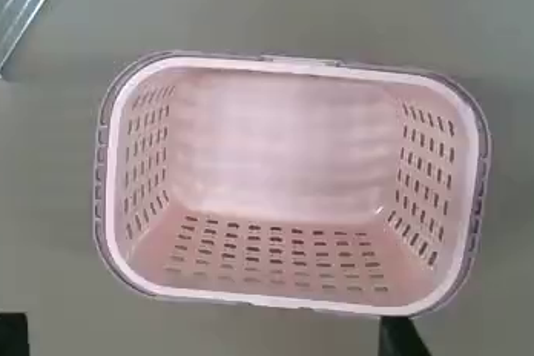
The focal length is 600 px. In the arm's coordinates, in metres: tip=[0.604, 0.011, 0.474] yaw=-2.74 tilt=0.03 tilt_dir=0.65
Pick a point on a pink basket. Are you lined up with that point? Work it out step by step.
Pink basket: at (283, 68)
Going straight down, the gripper lands at: (250, 119)
Gap right in the picture ≈ 0.029 m
Gap up in the picture ≈ 0.058 m
Picture right, in the arm's axes = (cos(yaw), sin(yaw)) = (cos(-2.74), sin(-2.74)) = (-0.920, -0.391)
Picture up, in the arm's axes = (-sin(yaw), cos(yaw)) = (0.391, -0.920)
Move = gap right · picture right + gap up · picture up = 0.029 · (-0.920, -0.391) + 0.058 · (0.391, -0.920) = (-0.004, -0.065) m
Goal = tip + move = (0.604, 0.011) + (-0.004, -0.065) = (0.600, -0.054) m
Distance to move = √((-0.004)² + (-0.065)²) = 0.065 m
Lined up (within 0.02 m)? 0.065 ≥ 0.02, so no
